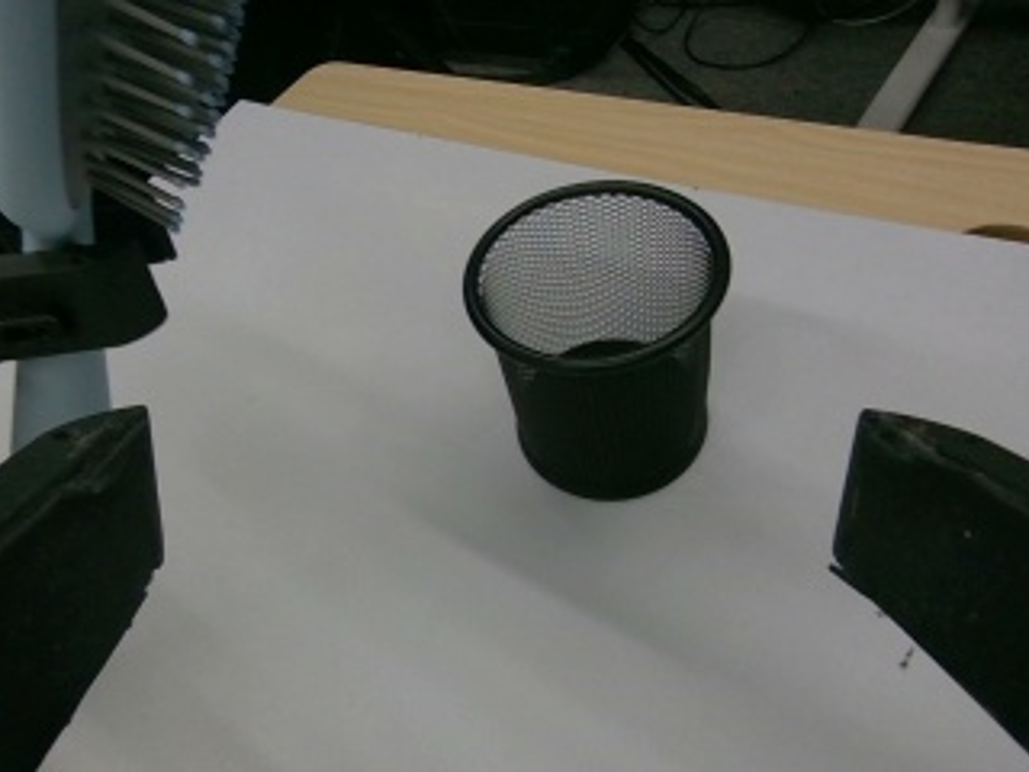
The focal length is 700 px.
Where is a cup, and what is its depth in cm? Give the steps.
Position in the image: (596, 275)
Edges: (596, 181), (596, 496)
Apparent size = 496 - 181 = 315 px
Real size ~ 12.6 cm
Distance = focal length * real size / apparent size = 700 * 12.6 / 315 = 28.0 cm
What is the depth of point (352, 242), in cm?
44.0
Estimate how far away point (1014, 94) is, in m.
1.237
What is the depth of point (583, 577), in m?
0.276
